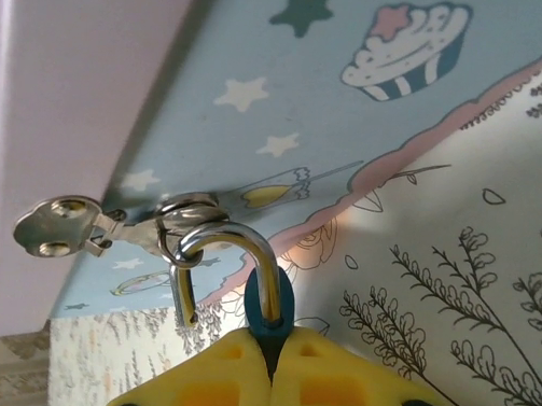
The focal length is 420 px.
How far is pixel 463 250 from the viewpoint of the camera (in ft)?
0.257

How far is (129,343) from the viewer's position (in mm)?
254

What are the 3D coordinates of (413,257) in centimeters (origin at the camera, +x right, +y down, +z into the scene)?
(2.9, 1.1, 8.7)

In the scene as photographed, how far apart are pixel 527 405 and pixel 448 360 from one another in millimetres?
14

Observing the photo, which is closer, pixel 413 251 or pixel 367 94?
pixel 367 94

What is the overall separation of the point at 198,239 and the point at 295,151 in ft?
0.087

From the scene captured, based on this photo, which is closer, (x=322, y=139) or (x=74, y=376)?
(x=322, y=139)

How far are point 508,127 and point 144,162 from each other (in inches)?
2.41

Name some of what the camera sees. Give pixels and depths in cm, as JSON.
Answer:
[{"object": "metal hasp", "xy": [63, 226], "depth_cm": 7.3}, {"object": "pale blue tin", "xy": [348, 97], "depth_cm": 6.4}, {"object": "padlock", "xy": [268, 307], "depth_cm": 9.0}]

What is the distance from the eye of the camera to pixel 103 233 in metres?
0.080

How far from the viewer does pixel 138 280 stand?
0.400 feet

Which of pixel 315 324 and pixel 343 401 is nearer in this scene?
pixel 343 401

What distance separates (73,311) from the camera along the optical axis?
5.33 inches

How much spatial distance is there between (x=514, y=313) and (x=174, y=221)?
0.205 feet

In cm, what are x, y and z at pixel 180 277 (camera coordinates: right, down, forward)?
(-2.0, 1.6, 9.2)

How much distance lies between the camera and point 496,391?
0.073 metres

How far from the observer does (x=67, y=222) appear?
0.072 meters

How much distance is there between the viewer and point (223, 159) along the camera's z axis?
0.234ft
